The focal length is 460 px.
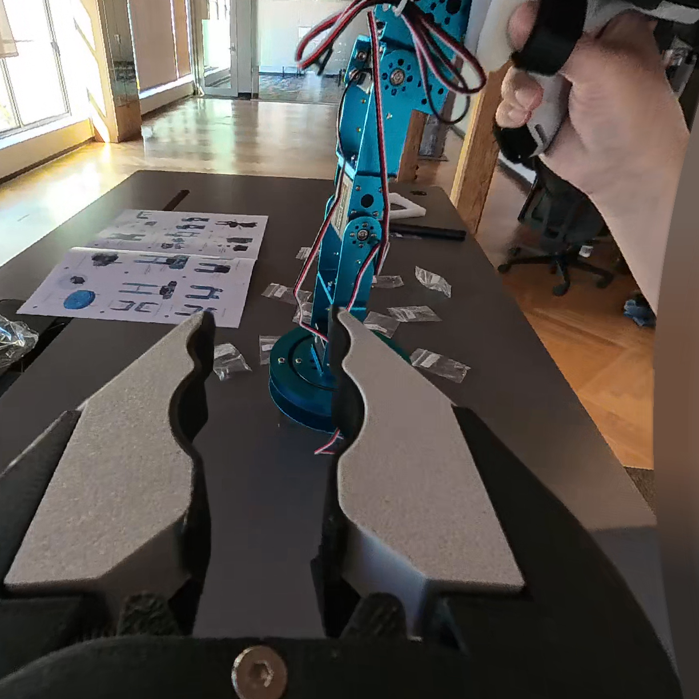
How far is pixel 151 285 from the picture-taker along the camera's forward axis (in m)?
0.605

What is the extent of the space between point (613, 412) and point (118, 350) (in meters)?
2.280

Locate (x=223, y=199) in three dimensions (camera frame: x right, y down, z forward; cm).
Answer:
(-27.7, -32.2, 96.1)

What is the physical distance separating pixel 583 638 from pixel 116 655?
0.056m

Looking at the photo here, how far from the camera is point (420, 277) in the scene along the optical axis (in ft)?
2.256

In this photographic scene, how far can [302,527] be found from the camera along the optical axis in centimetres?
34.1

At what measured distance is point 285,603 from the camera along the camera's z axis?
292mm

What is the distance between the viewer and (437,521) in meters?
0.074

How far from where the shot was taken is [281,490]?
0.366m

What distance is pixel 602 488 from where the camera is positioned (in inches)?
16.50

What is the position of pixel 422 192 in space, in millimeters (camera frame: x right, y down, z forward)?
(155, -363, 1114)

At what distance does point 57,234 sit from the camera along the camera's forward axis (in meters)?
0.725

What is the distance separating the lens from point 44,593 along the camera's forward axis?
0.056 m

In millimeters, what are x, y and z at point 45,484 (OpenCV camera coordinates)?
(-51, 23, 69)
